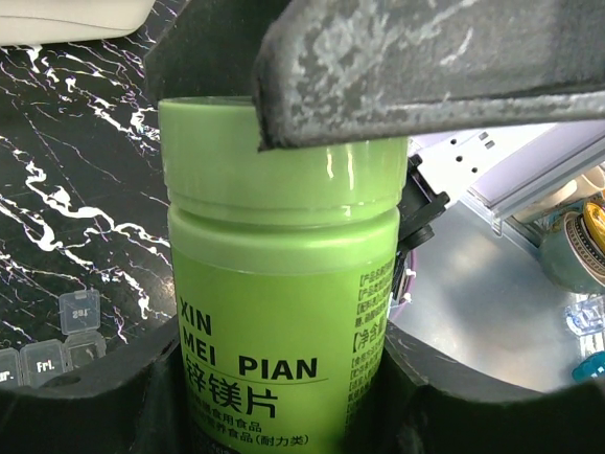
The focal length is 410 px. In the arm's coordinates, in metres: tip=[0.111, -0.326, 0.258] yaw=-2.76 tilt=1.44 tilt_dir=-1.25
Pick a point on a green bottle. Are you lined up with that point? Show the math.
Green bottle: pixel (283, 235)
Where the gripper would land, going straight down: (148, 418)
Offset right in the picture ≈ -0.036 m, ignoring height (the point only appears right of the landing spot because of the viewpoint)
Offset up in the picture ≈ -0.024 m, ignoring height (the point only appears above the landing spot because of the viewpoint)
Picture right, in the arm's axes = (cos(yaw), sin(yaw)) = (cos(-2.76), sin(-2.76)) = (-0.928, -0.372)
Picture up, in the arm's axes = (-sin(yaw), cos(yaw)) = (0.372, -0.928)
Move = offset right × picture right + offset up × picture up = -0.036 × (-0.928, -0.372) + (-0.024) × (0.372, -0.928) = (0.024, 0.036) m
New position = tip + move = (0.111, -0.326) + (0.024, 0.036) = (0.135, -0.290) m
Length of the move = √(0.024² + 0.036²) = 0.043 m
Lined up (within 0.02 m)? 0.043 ≥ 0.02, so no
